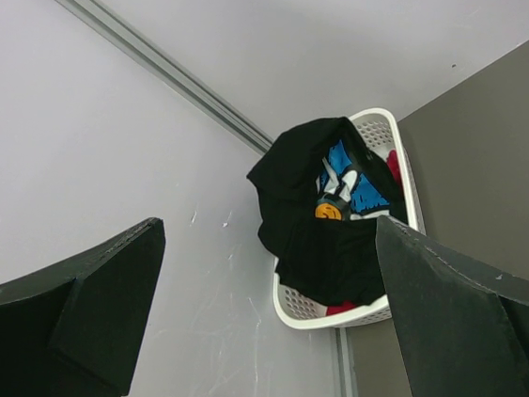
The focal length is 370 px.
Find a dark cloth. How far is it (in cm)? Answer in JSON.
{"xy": [327, 257], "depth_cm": 47.9}
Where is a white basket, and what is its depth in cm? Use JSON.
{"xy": [297, 309], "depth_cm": 55.0}
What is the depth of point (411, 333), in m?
0.11
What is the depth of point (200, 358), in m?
0.42
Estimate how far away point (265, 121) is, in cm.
70.1
